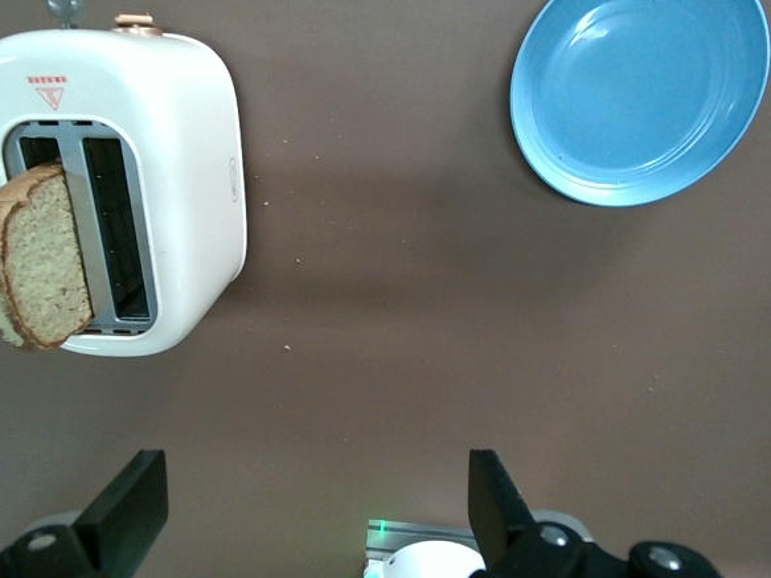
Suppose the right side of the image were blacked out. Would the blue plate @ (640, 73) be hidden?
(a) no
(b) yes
(b) yes
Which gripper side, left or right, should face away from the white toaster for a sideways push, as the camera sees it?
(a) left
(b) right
(b) right
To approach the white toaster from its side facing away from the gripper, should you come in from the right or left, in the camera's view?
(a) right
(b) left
(b) left
